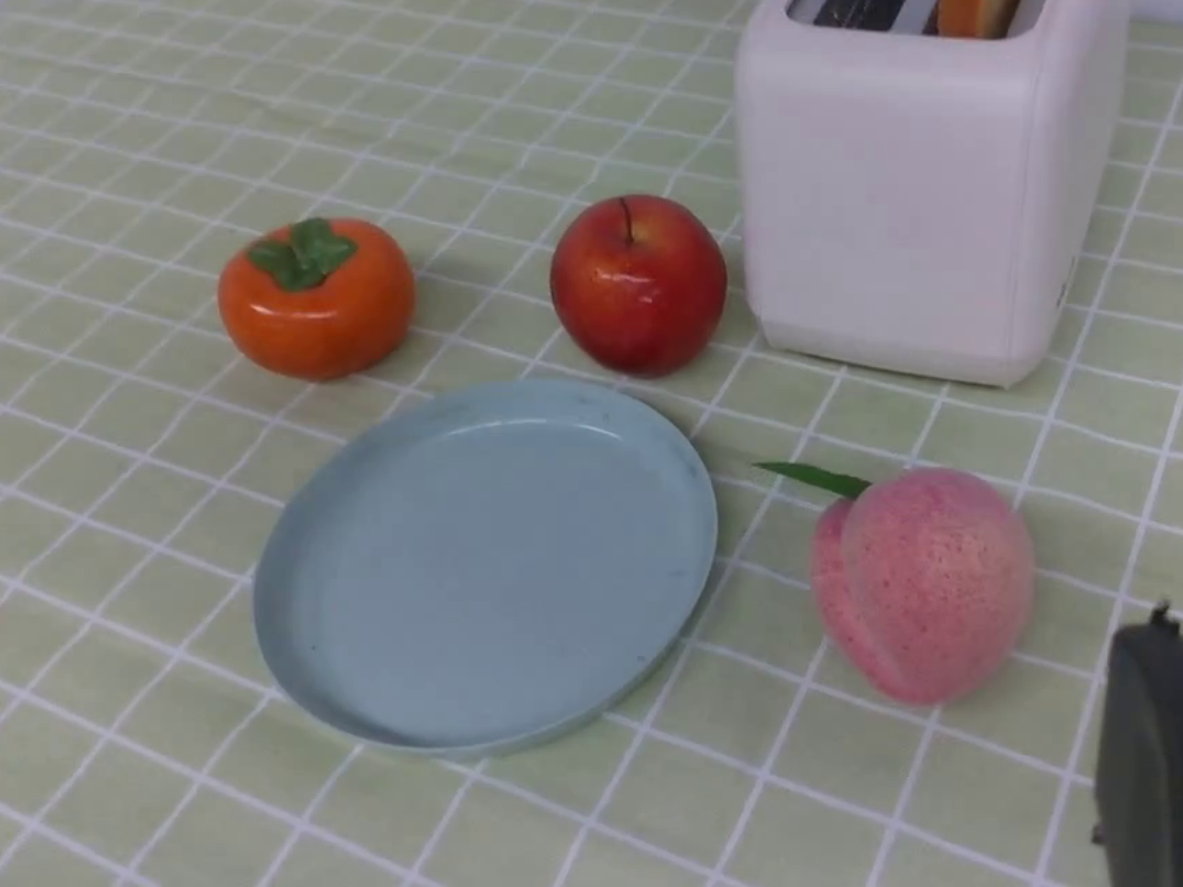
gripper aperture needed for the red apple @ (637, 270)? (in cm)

It's about 8 centimeters across.

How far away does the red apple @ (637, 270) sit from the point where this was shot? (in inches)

About 21 inches from the camera.

